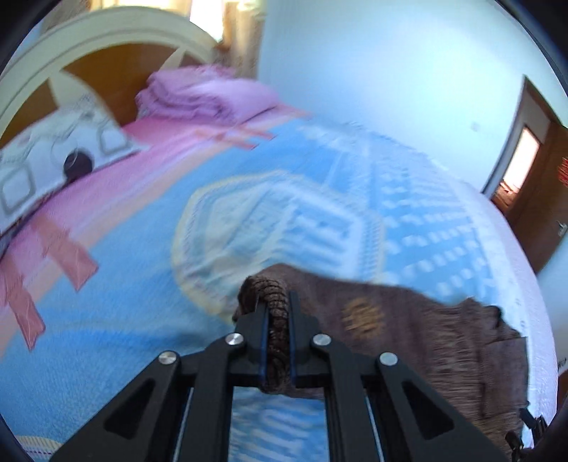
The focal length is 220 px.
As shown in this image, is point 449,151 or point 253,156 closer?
point 253,156

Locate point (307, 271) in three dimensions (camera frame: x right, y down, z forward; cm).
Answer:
(3.8, 3.7, 27.1)

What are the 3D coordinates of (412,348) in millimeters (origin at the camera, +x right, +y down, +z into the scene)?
(172, 134, 214)

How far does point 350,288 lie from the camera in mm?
268

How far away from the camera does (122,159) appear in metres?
0.40

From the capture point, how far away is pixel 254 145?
543 millimetres

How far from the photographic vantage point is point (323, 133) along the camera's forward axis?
77.1cm

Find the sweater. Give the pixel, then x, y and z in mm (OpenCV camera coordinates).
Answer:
(426, 331), at (208, 123, 233)

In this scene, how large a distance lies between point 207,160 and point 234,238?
242 mm

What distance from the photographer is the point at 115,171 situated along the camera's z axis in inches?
14.14

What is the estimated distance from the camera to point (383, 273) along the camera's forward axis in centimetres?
30.4

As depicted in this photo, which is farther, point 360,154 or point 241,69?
point 241,69

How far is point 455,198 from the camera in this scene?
0.65 metres

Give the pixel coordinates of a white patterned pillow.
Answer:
(53, 160)

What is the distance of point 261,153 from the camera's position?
512 millimetres

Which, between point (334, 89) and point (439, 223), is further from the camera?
point (334, 89)

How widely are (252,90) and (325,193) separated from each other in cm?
68.5

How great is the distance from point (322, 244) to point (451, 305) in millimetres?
264

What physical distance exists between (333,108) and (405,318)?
2037mm
